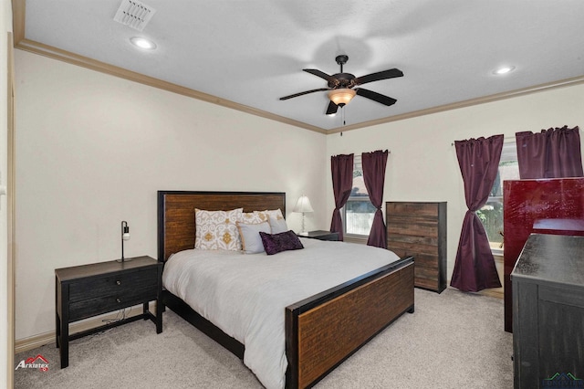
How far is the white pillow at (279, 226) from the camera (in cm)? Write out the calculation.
Edges: (269, 226), (287, 226)
Actual size ~ 22.1 cm
Apparent size = 287 - 269 = 18 px
Focal length ~ 280 px
Depth = focal length * actual size / apparent size = 280 * 22.1 / 18 = 343.8 cm
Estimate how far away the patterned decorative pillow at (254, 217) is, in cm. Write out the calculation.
Edges: (240, 217), (268, 217)
Actual size ~ 34.6 cm
Apparent size = 268 - 240 = 28 px
Depth = focal length * actual size / apparent size = 280 * 34.6 / 28 = 346.0 cm
